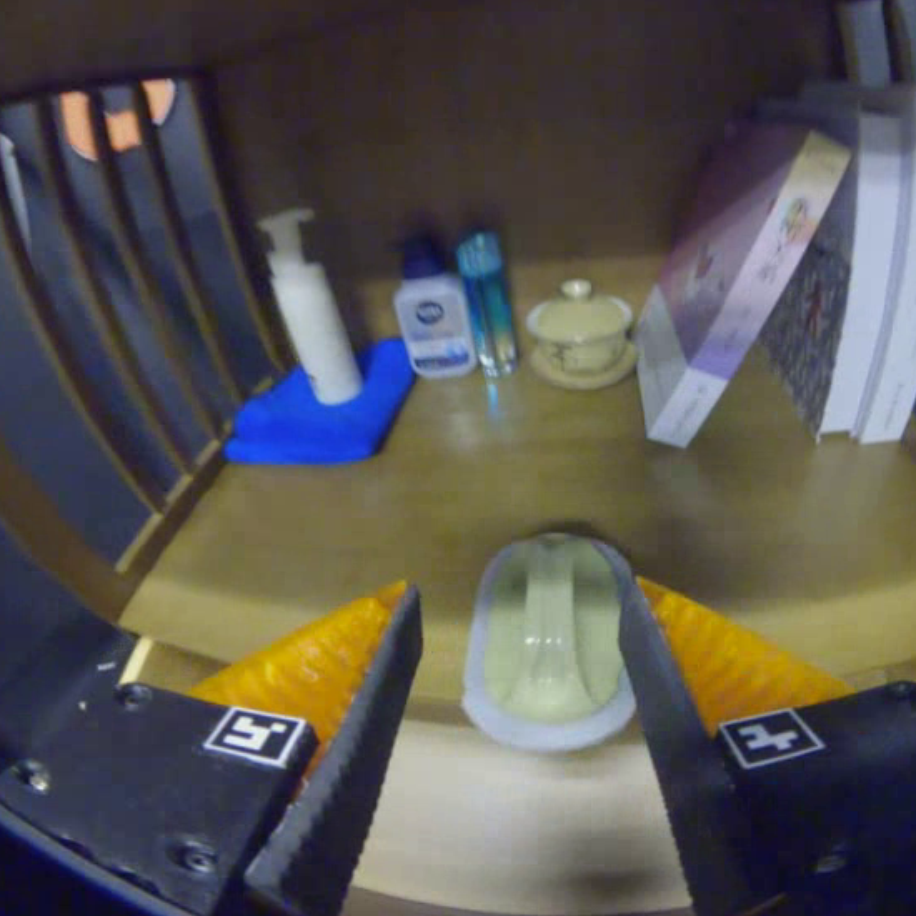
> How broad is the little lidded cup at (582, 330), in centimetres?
8cm
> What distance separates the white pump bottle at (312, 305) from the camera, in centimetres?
39cm
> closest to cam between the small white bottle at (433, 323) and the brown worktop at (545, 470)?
the brown worktop
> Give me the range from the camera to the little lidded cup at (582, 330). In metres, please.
0.39m
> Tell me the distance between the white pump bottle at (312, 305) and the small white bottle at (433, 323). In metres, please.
0.10m
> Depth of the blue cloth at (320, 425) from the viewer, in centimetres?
39cm
